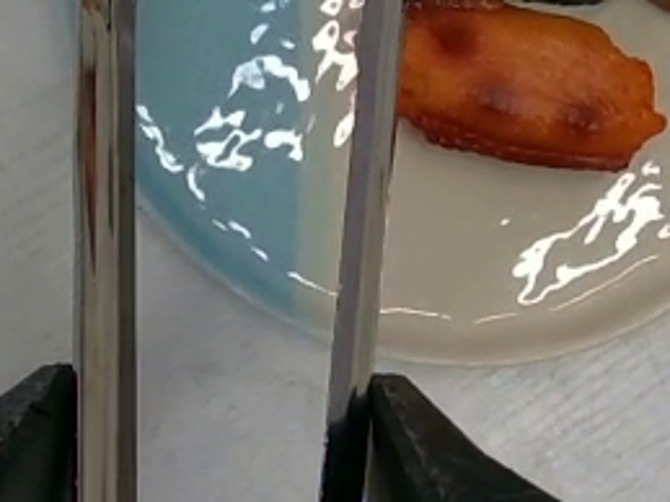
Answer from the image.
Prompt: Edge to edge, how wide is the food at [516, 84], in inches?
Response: From the image, the width of the food at [516, 84] is estimated at 1.4 in.

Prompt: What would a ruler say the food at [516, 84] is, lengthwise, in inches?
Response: The length of the food at [516, 84] is about 2.5 in.

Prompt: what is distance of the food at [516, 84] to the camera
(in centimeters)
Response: The food at [516, 84] has a depth from the camera of 24.3 cm.

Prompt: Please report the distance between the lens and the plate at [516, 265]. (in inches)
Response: The plate at [516, 265] lies at roughly 10.5 in from the camera.

